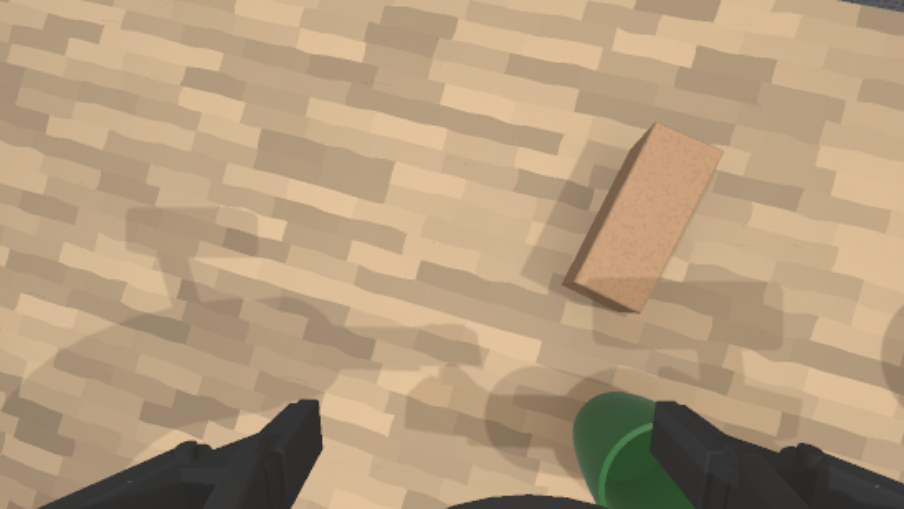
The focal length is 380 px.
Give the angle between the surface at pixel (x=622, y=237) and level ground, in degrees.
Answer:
0
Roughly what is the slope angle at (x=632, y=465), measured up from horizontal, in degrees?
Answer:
0
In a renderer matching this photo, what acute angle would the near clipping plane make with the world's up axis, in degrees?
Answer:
81
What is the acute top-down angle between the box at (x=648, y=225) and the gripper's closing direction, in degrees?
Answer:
63
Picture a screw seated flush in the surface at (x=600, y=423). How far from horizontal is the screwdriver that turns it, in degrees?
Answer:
2
